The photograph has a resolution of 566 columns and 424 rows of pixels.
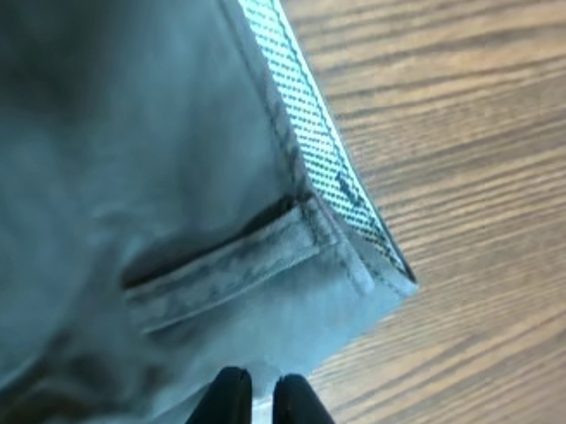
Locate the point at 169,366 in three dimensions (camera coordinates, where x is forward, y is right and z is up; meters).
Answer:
(0.146, -0.030, -0.040)

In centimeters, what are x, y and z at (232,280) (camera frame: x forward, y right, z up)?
(14.0, -1.3, -1.7)

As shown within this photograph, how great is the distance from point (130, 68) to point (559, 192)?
0.162 m

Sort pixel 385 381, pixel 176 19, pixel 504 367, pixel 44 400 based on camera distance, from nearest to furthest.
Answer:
pixel 176 19
pixel 44 400
pixel 385 381
pixel 504 367

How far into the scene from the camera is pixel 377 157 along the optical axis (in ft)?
0.568

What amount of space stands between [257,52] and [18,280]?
0.079 m

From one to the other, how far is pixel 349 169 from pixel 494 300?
100 mm

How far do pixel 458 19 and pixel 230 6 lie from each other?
0.070 m

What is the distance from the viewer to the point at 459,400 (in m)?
0.254

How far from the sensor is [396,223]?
18.8cm

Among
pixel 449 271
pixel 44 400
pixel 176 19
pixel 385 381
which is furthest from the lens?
pixel 385 381

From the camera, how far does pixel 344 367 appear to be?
8.54 inches

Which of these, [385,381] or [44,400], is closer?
[44,400]

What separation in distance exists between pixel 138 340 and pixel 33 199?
44mm

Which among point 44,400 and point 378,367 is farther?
point 378,367

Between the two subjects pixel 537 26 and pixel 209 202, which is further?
pixel 537 26

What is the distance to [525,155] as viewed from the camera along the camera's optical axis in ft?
0.633

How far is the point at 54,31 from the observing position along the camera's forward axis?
114mm

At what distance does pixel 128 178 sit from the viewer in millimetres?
128

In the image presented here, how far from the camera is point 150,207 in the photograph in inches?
5.20

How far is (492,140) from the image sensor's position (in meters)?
0.184

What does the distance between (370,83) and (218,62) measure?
50 millimetres

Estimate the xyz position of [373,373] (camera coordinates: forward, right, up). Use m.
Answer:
(0.224, 0.036, -0.064)
